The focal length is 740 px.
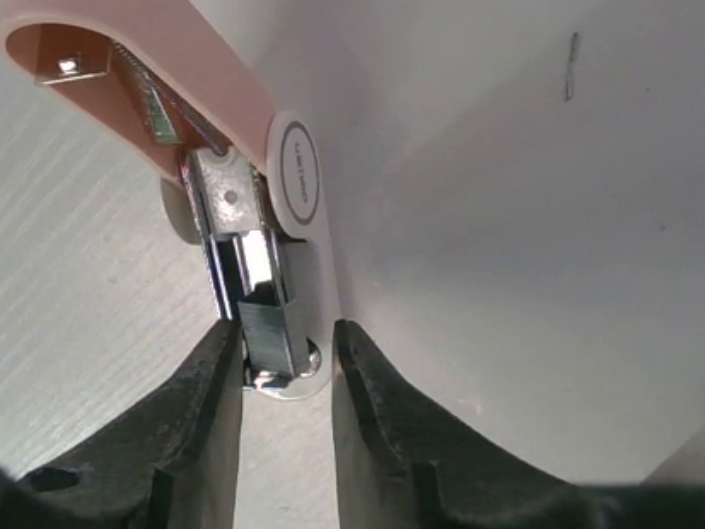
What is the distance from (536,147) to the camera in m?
0.15

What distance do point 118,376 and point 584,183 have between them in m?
0.12

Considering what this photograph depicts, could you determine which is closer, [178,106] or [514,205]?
[178,106]

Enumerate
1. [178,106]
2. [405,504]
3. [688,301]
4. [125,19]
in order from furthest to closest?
1. [688,301]
2. [178,106]
3. [125,19]
4. [405,504]

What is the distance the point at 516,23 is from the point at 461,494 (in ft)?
0.33

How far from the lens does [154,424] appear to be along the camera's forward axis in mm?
89

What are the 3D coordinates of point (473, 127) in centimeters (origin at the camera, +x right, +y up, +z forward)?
(2.4, 2.8, 15.0)

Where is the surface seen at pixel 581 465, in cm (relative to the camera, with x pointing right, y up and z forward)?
(4.9, -4.4, 16.4)

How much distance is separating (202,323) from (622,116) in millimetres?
105

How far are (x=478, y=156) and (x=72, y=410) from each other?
13.0 cm

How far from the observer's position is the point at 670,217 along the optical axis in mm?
145

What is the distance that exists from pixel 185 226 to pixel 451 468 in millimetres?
90

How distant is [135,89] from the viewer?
122mm

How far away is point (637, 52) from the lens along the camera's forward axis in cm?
13.9

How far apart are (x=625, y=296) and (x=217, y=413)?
0.301 feet

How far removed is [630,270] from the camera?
150 millimetres

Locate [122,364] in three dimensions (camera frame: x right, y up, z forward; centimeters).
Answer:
(-6.1, -2.6, 19.0)

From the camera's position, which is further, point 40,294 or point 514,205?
point 40,294

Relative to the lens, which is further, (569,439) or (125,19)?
(569,439)

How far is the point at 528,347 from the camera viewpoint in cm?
16.0

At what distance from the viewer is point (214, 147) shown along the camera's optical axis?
0.14 meters

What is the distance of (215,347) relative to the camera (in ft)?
0.40

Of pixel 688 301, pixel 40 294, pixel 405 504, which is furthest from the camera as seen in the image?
pixel 40 294
